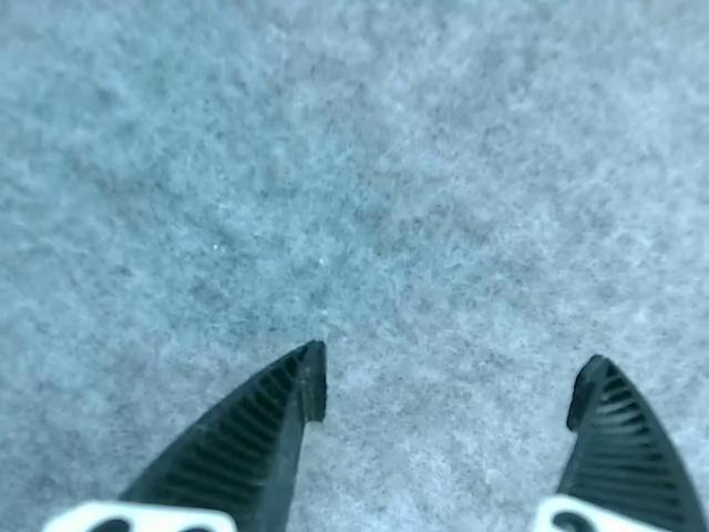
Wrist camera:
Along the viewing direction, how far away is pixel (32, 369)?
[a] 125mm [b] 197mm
[a]
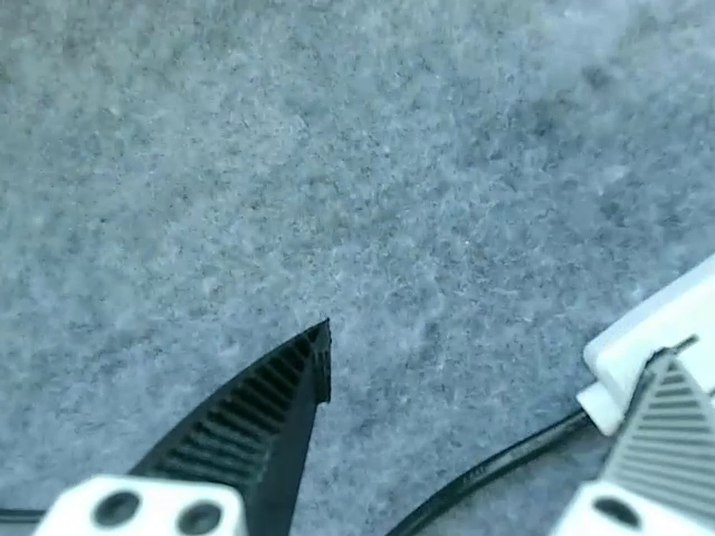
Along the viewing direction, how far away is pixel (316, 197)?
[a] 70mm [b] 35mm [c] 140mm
[c]
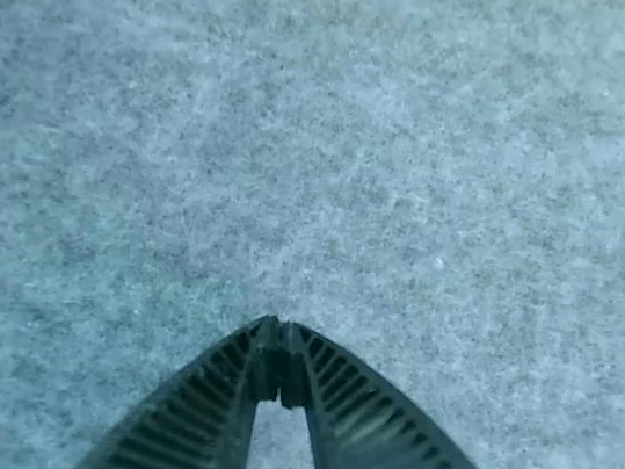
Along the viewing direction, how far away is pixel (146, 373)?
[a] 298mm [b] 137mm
[b]
